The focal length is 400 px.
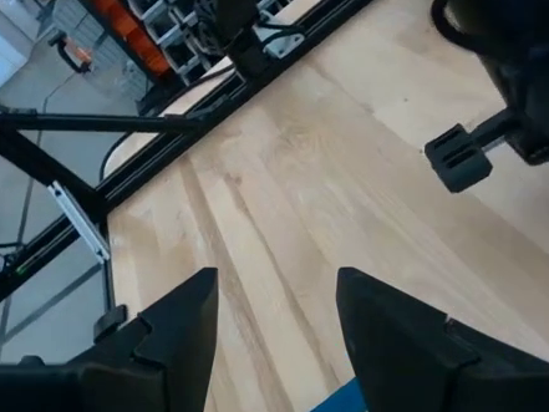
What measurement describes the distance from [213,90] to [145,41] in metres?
1.924

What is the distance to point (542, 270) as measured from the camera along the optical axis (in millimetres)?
313

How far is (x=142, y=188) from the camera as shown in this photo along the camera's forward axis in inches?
26.47

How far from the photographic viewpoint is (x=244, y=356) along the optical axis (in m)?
0.392

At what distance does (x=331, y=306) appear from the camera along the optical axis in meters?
0.378

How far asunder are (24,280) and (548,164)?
79.0 centimetres

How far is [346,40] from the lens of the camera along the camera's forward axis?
0.611 metres

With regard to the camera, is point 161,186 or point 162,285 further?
point 161,186

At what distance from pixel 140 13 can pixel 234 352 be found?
201.7 cm

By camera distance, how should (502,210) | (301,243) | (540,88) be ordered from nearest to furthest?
1. (540,88)
2. (502,210)
3. (301,243)

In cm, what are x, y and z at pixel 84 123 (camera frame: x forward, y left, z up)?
(57.9, 28.6, 12.3)

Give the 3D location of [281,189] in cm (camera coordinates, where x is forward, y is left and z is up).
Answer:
(50.0, -0.8, 2.0)

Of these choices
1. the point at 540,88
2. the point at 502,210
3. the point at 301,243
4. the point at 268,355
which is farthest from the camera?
the point at 301,243

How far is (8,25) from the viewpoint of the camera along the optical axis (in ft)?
15.745

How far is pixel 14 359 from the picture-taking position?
1985mm

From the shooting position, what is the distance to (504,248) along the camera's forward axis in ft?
1.098

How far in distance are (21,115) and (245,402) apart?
488 millimetres

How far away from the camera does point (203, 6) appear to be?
22.21 inches

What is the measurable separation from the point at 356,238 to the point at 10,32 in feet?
19.663

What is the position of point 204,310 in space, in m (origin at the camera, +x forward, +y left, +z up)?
(0.081, 0.014, -0.022)

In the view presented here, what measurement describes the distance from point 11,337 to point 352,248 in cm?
240.4

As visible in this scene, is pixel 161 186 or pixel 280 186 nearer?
pixel 280 186
